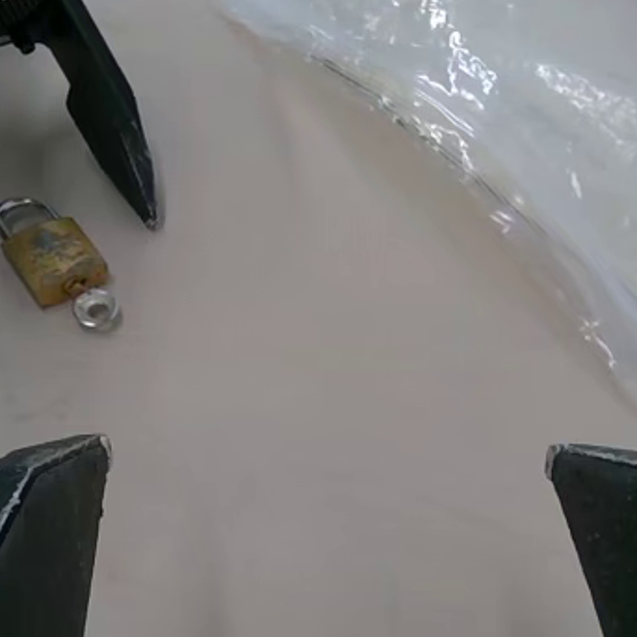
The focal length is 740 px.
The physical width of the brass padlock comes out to 0.023 metres.
